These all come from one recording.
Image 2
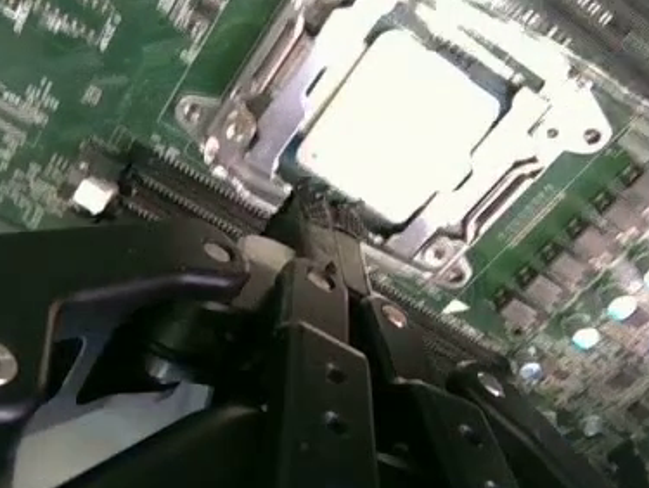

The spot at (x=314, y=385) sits 8.7 cm from the camera.
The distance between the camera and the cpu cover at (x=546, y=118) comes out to 18.7 cm.
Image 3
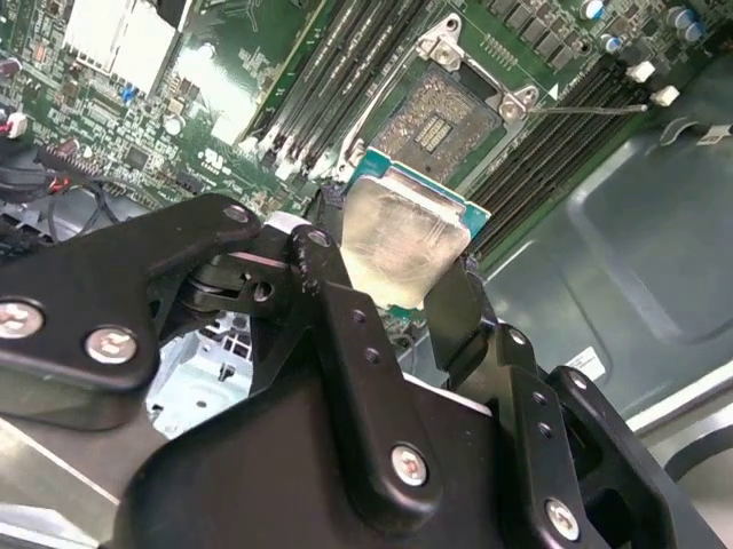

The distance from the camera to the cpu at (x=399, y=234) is 14.4 cm.
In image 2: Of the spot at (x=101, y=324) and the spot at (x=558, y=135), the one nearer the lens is the spot at (x=101, y=324).
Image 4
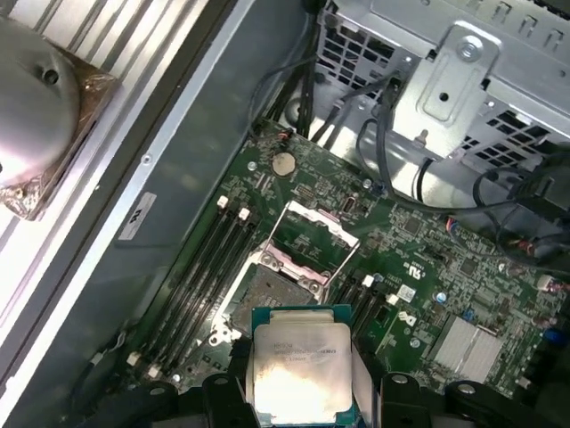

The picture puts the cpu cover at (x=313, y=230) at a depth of 30.4 cm.
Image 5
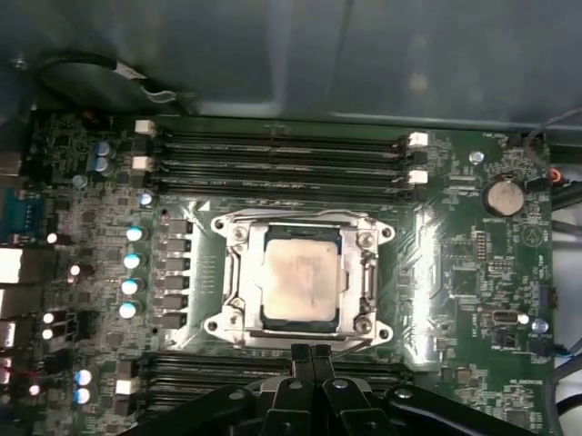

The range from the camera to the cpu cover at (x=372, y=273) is 19.5 cm.
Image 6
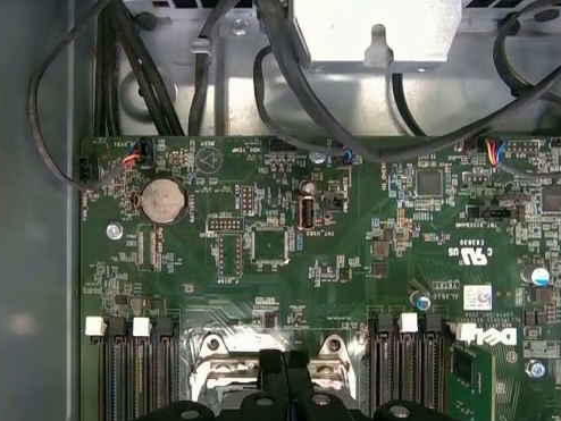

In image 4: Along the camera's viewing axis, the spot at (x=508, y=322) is 29.6 cm out.
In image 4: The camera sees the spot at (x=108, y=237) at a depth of 15.8 cm.
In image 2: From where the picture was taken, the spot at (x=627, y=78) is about 18.5 cm away.
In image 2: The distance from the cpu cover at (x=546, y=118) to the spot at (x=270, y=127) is 7.2 cm.
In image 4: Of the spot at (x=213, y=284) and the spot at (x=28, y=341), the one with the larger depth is the spot at (x=213, y=284).
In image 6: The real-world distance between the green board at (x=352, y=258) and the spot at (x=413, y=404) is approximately 9.9 cm.
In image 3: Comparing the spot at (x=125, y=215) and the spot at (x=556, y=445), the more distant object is the spot at (x=125, y=215).
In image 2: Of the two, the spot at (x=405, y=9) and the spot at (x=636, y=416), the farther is the spot at (x=636, y=416).
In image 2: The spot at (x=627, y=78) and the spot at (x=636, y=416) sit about 12.5 cm from each other.
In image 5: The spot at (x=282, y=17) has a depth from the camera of 12.5 cm.
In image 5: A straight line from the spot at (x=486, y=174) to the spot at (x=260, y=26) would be 15.3 cm long.
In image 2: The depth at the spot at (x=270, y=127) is 18.4 cm.
